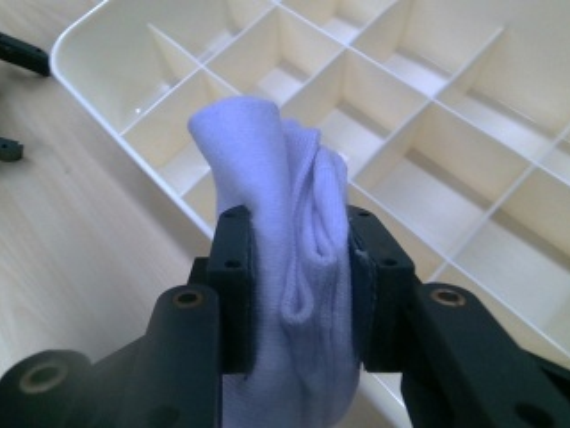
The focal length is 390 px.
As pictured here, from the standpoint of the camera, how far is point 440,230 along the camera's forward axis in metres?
0.23

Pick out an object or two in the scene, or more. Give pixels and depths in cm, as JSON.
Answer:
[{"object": "sock", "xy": [284, 204], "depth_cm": 9.3}]

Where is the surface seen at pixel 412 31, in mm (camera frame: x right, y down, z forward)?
(85, -123, 265)

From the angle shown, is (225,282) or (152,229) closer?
(225,282)

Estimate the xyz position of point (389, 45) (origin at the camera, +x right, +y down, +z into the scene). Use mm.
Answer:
(69, -113, 264)

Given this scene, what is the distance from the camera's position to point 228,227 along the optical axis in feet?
0.29

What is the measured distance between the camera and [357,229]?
0.301 feet

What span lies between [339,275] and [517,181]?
145 millimetres

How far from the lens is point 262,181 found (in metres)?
0.09

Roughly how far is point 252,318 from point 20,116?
309 mm

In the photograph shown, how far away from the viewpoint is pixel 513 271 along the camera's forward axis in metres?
0.21

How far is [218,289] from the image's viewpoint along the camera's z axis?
73 mm

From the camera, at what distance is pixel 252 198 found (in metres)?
0.09

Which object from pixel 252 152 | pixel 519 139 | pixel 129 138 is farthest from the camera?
pixel 519 139

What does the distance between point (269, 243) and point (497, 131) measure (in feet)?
0.71

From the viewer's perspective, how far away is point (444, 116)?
206 mm

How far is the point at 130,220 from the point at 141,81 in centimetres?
9.8

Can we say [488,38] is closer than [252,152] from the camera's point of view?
No
